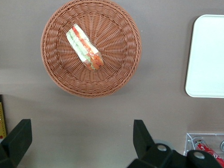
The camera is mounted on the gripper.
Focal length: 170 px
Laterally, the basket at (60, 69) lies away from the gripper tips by ten centimetres left.
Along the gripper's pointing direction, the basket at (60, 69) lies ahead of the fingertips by thirty-nine centimetres.
